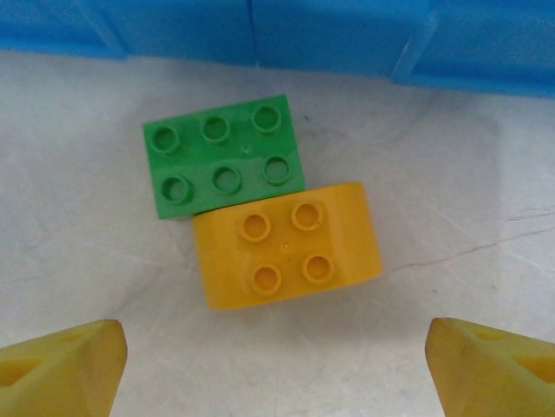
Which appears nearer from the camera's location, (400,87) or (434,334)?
(434,334)

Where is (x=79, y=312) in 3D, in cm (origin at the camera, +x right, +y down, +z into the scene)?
(-7.2, 3.8, 12.5)

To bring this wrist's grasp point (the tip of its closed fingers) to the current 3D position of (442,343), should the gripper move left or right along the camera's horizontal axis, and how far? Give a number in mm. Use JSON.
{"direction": "right", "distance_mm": 42}

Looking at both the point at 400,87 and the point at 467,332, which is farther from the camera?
the point at 400,87

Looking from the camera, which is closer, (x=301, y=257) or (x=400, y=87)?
(x=301, y=257)

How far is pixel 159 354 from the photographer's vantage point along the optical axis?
12.3 cm

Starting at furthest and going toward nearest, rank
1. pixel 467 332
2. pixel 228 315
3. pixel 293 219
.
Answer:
pixel 228 315, pixel 293 219, pixel 467 332

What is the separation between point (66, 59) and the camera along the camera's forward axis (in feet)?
0.43

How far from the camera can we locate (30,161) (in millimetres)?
129

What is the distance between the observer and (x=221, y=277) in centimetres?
10.6

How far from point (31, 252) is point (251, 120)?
9.7 centimetres

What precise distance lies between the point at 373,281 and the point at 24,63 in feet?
0.52

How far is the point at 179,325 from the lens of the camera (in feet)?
0.41

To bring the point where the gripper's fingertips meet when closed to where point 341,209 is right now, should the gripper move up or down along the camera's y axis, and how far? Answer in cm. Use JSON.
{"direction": "up", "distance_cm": 3.5}

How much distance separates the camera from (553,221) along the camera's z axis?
12.3 cm

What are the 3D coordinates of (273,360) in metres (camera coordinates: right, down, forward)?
(0.000, 0.054, 0.122)

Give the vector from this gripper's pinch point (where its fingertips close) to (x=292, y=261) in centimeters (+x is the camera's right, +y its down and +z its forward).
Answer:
(0.5, -1.9, 1.4)

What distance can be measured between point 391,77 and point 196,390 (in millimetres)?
133

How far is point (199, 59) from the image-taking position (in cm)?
12.8

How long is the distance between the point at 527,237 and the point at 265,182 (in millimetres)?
98

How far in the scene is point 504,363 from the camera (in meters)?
0.07

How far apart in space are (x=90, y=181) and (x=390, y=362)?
0.424 ft

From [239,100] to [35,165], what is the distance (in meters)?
0.08

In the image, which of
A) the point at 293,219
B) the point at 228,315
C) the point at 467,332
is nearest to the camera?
the point at 467,332

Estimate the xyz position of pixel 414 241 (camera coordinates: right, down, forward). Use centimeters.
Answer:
(5.1, 1.2, 12.3)

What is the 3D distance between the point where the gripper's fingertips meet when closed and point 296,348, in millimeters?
34

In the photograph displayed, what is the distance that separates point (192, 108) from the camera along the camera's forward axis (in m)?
0.13
